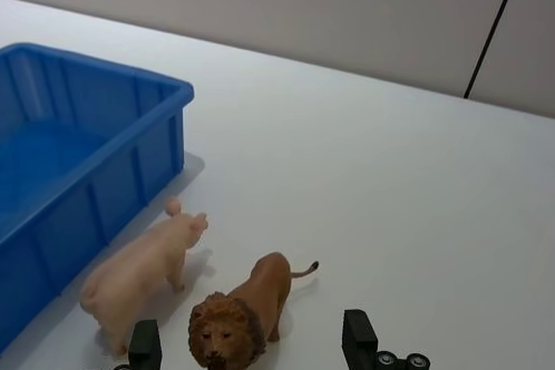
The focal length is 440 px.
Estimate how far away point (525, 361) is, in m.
0.26
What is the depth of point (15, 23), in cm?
60.7
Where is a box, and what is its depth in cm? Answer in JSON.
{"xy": [108, 72], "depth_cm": 35.1}
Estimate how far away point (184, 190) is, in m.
0.35
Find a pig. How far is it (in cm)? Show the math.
Pixel: (148, 278)
Endpoints: (99, 323), (199, 213)
Apparent span = √((199 - 99)² + (323 - 213)²) = 149 px
Real span ≈ 8.6 cm
Depth = focal length × real span / apparent span = 440 × 8.6 / 149 = 25.4 cm
